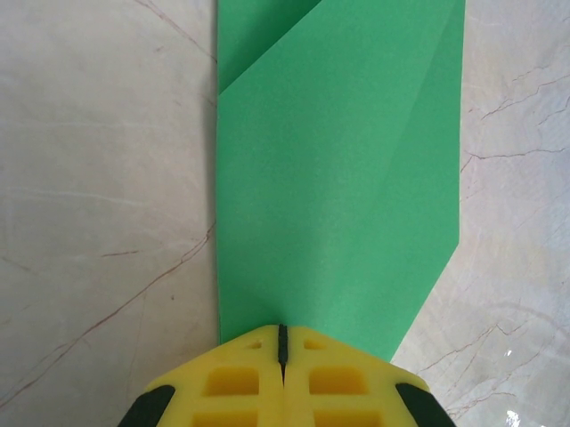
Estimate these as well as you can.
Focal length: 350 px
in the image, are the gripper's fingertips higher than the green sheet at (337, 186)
No.
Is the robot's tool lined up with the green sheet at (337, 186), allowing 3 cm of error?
No.
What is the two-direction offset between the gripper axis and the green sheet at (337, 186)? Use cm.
Right: 1.4 cm; up: 3.9 cm.
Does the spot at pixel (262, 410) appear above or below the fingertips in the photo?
Below.
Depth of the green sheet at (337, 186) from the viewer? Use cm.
9.1 cm.
